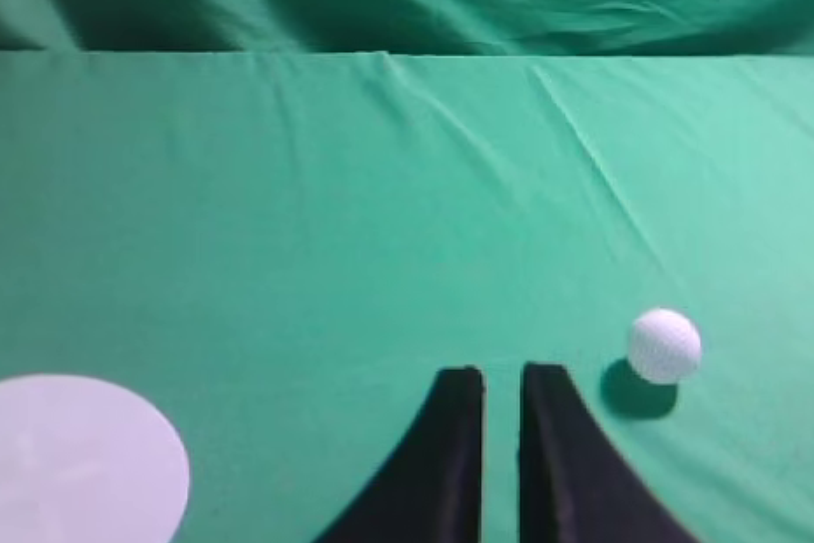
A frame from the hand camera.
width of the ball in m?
Just about 0.038 m.
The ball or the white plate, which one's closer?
It looks like the white plate is nearer.
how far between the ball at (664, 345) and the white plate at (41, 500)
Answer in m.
I'd say 0.295 m.
